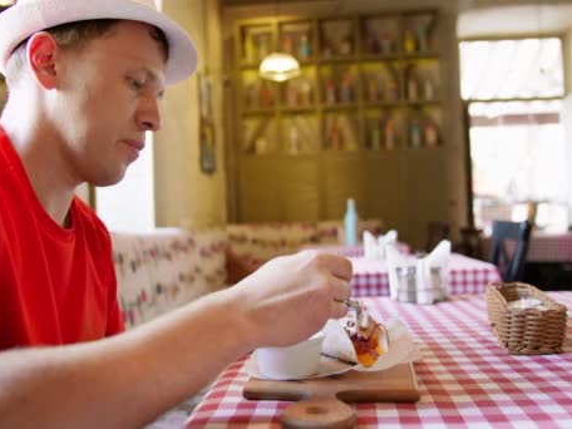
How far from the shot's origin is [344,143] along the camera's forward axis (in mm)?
6648

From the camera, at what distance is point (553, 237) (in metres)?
5.51

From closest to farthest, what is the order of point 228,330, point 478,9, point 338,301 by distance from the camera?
point 228,330, point 338,301, point 478,9

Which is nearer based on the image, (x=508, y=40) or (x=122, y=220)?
(x=122, y=220)

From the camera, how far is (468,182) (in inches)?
265

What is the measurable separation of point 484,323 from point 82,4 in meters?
1.09

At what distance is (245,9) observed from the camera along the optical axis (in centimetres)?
667

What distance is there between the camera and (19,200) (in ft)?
2.95

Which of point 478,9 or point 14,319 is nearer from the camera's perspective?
point 14,319

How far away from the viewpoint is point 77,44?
951mm

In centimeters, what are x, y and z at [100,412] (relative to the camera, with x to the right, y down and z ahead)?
(-18, 20, 56)

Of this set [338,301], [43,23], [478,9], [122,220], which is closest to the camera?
[338,301]

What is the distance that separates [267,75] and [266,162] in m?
1.34

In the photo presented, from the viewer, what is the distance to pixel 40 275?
922 millimetres

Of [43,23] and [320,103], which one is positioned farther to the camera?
[320,103]

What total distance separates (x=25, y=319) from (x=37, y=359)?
1.01ft

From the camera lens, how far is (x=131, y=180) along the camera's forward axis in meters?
3.56

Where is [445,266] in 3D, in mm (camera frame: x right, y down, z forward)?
(496, 162, 1756)

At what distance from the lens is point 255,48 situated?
6729mm

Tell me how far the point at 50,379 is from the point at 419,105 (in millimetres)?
6451

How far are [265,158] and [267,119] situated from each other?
485 millimetres

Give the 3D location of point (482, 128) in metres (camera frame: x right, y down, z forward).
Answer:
(2.37, -1.04, 6.85)

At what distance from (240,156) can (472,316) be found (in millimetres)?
5444
